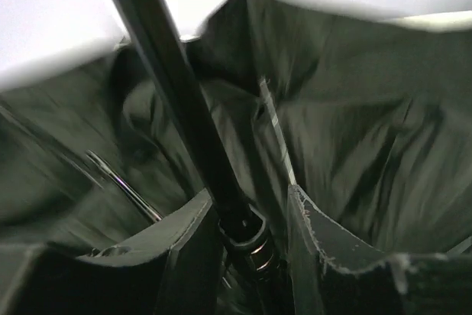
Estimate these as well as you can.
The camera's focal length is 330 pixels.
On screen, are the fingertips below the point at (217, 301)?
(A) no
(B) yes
(A) no
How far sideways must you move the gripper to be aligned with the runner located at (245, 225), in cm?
0.2 centimeters to the left.
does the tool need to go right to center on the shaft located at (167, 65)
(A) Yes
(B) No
(B) No
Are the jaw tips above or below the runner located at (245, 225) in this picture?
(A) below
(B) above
(B) above
